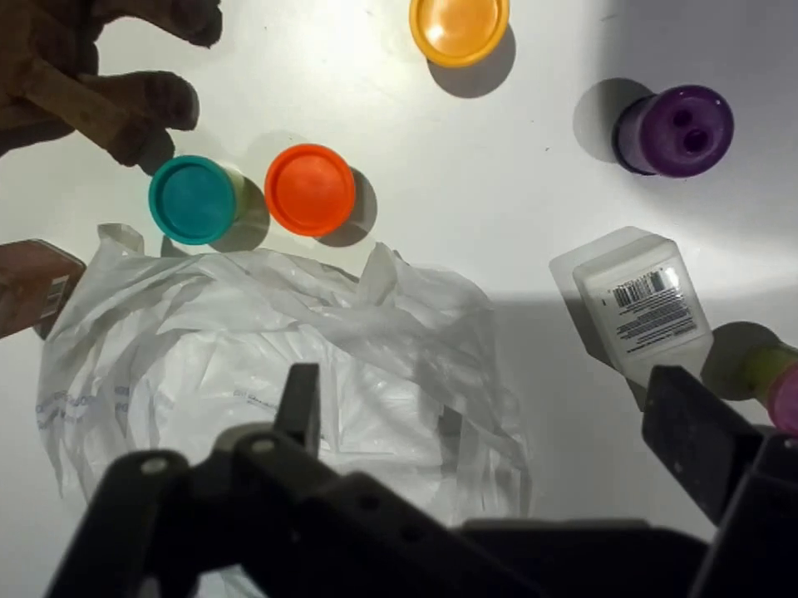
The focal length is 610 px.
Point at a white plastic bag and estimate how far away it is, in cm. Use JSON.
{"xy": [184, 330], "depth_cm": 42.4}
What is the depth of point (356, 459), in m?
0.429
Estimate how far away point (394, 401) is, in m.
0.411
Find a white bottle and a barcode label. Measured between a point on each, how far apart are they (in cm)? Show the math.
White bottle: at (635, 285), depth ≈ 34.8 cm
Barcode label: at (55, 296), depth ≈ 39.4 cm
Gap across the image ≈ 35.5 cm
Depth gap = 39.4 - 34.8 = 4.6 cm
Distance = √(gap across the image² + depth gap²) = √(35.5² + 4.6²) = 35.8 cm
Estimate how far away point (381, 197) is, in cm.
38.9
